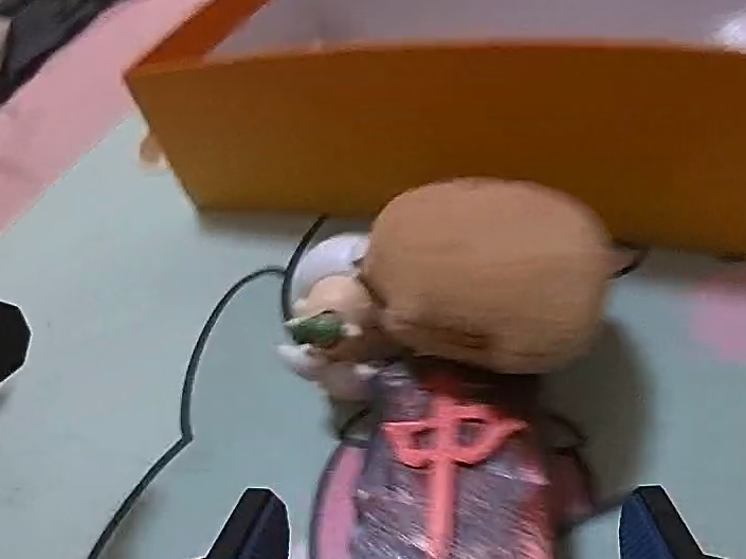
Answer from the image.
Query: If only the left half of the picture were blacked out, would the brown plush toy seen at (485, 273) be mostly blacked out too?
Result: no
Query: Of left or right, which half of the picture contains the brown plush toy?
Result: right
